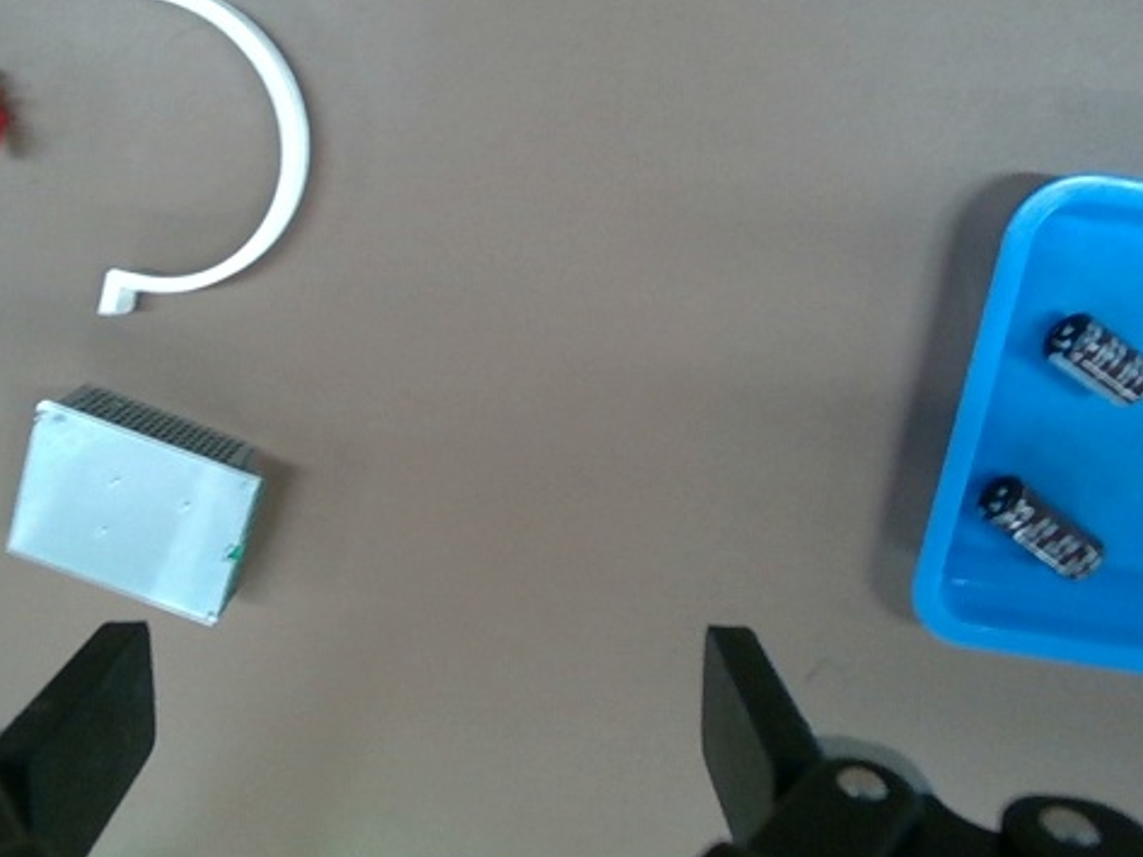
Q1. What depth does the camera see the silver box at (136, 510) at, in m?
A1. 0.526

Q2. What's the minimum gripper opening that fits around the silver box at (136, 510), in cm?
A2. 13.3

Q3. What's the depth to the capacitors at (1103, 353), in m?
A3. 0.474

